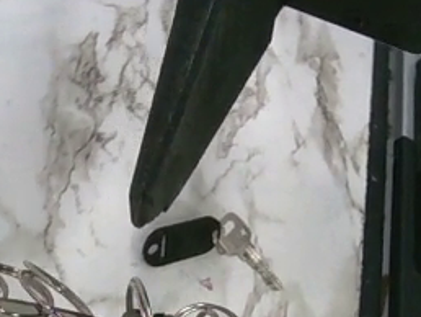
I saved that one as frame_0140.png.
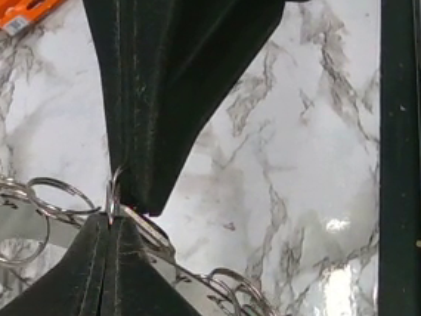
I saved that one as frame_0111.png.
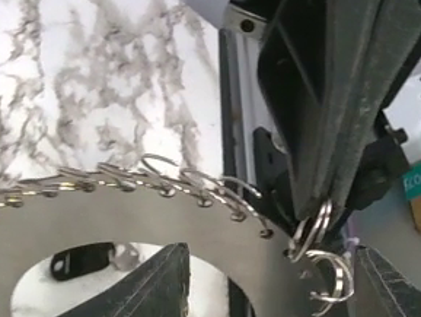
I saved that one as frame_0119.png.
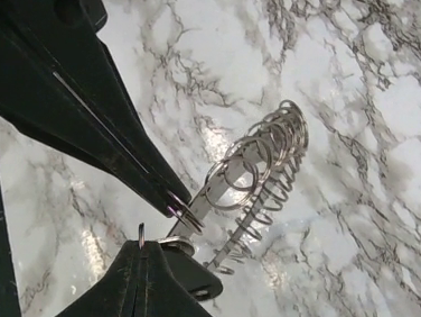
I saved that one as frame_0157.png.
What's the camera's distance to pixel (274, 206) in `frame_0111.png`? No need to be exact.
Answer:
about 0.45 meters
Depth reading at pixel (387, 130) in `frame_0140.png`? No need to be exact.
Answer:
about 0.49 meters
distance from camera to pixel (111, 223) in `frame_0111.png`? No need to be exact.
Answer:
about 0.14 meters
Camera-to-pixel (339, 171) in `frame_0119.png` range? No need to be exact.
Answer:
about 0.18 meters
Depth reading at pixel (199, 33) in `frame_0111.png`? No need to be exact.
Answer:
about 0.16 meters
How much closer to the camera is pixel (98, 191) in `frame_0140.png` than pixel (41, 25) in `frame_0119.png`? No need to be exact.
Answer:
0.16 meters
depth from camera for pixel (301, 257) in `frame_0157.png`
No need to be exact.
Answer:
about 0.35 meters
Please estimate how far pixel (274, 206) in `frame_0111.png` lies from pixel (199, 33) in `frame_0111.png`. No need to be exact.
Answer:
about 0.31 meters
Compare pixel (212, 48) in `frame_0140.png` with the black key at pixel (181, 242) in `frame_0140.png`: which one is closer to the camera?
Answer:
pixel (212, 48) in `frame_0140.png`
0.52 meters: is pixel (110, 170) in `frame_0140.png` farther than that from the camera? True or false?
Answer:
false
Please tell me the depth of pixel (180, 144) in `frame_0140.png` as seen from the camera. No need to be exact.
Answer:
about 0.13 meters
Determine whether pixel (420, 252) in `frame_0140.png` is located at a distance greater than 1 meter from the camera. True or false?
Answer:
false
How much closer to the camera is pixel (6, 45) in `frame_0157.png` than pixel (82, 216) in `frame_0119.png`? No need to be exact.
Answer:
0.07 meters
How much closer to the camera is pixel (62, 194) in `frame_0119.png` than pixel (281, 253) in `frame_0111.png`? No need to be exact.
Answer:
0.25 meters
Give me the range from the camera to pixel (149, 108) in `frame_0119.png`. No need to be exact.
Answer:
about 0.53 meters
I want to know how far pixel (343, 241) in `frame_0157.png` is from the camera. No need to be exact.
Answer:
about 0.35 meters
